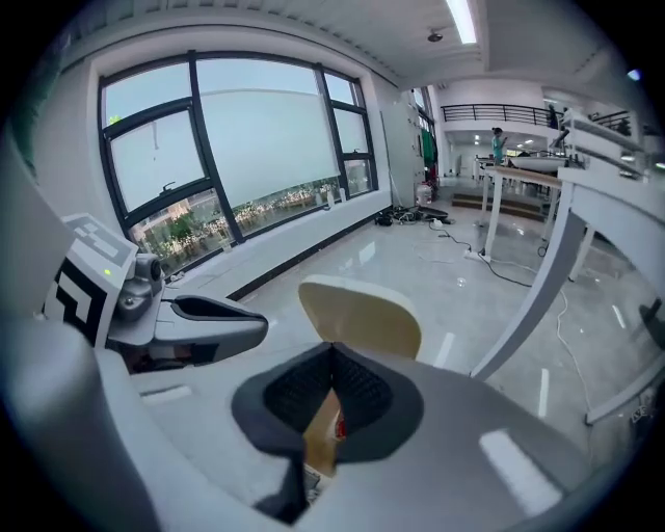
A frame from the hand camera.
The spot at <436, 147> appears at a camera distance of 3.073 m.
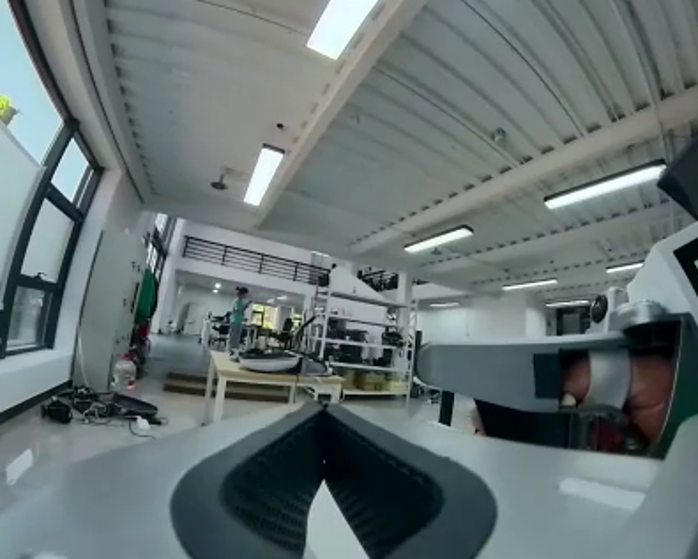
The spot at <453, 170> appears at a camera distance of 2.601 m.
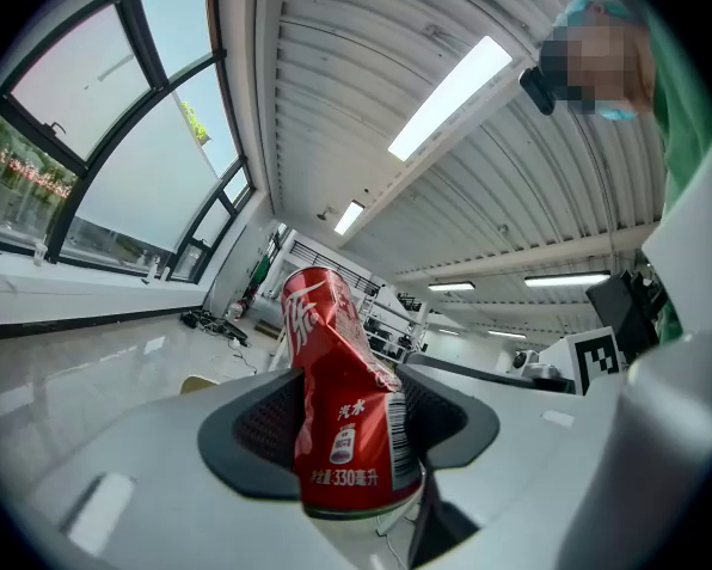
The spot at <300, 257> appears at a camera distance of 5.583 m.
